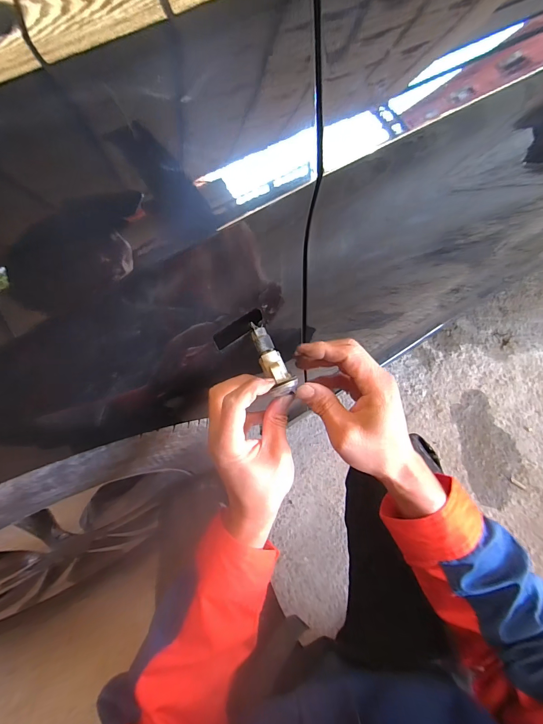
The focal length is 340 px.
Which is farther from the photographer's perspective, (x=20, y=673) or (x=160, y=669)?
(x=20, y=673)

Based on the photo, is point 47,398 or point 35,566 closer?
point 47,398

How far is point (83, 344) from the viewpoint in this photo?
10.16 inches

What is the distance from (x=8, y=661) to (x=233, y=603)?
2.666ft

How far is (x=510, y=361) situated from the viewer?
108.1 centimetres

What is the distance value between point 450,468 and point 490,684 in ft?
2.170

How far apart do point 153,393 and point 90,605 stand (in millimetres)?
729

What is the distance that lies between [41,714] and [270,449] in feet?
2.928

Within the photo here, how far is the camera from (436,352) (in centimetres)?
110.8

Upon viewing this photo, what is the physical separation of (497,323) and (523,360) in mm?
155

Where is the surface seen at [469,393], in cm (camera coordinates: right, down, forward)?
(60.5, 9.7, 102.8)

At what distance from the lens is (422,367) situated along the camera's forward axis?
1082 millimetres

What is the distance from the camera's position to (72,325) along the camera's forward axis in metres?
0.250

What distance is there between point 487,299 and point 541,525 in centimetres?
71.1

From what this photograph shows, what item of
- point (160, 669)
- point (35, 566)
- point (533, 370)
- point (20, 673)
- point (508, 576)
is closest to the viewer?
point (160, 669)

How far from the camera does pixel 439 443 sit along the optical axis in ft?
3.126

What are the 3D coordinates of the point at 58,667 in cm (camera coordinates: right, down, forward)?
(-46.2, 66.1, 73.0)

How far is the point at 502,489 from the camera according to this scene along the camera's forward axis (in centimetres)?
88.6

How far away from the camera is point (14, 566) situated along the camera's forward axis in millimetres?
508

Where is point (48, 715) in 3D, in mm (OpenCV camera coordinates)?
(-463, 735, 701)

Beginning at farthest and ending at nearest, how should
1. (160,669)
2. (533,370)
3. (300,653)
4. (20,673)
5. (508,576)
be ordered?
(533,370) → (20,673) → (300,653) → (508,576) → (160,669)

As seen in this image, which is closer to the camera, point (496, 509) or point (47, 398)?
point (47, 398)

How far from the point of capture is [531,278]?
1.248 meters
